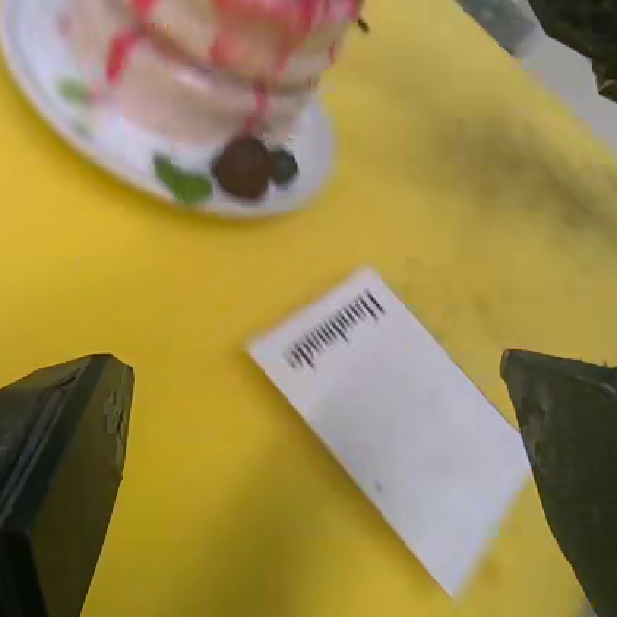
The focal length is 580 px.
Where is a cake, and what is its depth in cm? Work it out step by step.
Position in the image: (203, 57)
Opposite edges: (78, 59), (334, 59)
Apparent span = 334 - 78 = 256 px
True span: about 7.6 cm
Depth = focal length * true span / apparent span = 580 * 7.6 / 256 = 17.2 cm
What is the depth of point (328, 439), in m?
0.158
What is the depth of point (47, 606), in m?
0.062
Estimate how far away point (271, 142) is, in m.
0.188
